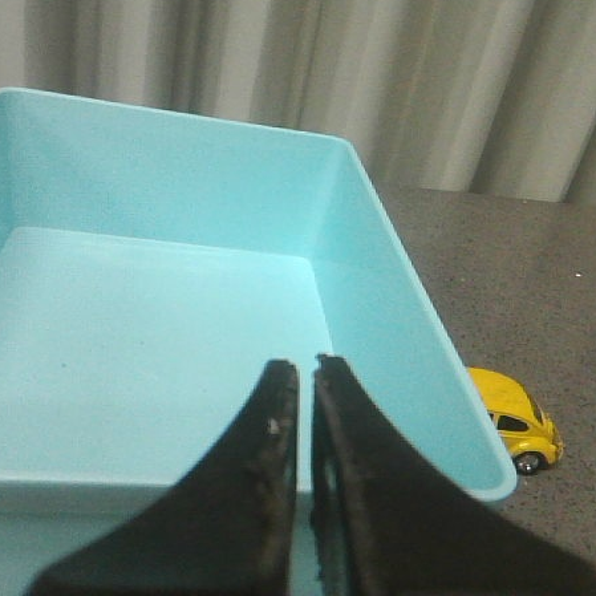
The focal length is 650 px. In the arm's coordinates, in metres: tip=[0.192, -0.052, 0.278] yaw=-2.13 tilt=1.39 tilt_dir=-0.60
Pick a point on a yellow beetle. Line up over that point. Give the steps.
Yellow beetle: pixel (530, 433)
Going straight down, the gripper lands: below the image
Error right in the image ≈ 0.162 m
Error up in the image ≈ 0.164 m
Image right, in the arm's axes = (cos(yaw), sin(yaw)) = (cos(-2.13), sin(-2.13)) = (-0.531, -0.848)
Image up, in the arm's axes = (-sin(yaw), cos(yaw)) = (0.848, -0.531)
Move = error right × image right + error up × image up = 0.162 × (-0.531, -0.848) + 0.164 × (0.848, -0.531) = (0.053, -0.224) m
New position = tip + move = (0.192, -0.052) + (0.053, -0.224) = (0.245, -0.276) m
Length of the move = √(0.053² + (-0.224)²) = 0.230 m
Lined up already (within 0.02 m)? 0.230 ≥ 0.02, so no
